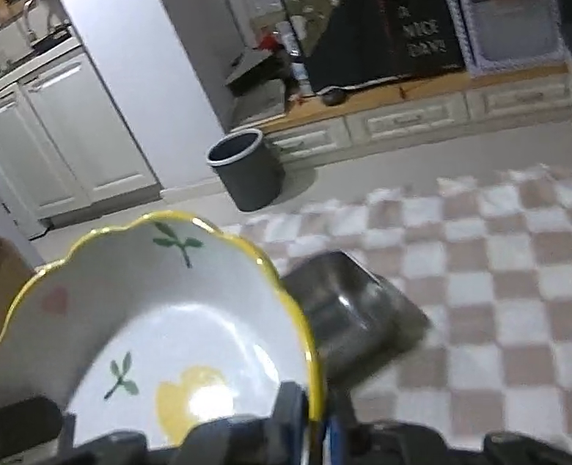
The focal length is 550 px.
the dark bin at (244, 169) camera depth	2.1 meters
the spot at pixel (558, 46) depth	1.7 meters
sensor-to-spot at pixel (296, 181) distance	2.2 meters
